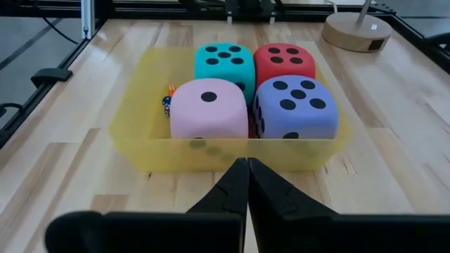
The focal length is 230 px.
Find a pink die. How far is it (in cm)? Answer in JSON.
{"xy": [208, 107], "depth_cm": 23.2}
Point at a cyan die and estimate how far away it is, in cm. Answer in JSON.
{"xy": [223, 58], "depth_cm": 30.0}
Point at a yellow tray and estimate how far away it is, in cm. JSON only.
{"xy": [158, 153], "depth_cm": 24.2}
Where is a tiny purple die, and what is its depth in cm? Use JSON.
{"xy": [296, 112], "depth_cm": 23.2}
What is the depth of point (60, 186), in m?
0.257
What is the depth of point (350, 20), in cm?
52.6
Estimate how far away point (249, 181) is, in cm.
8.4
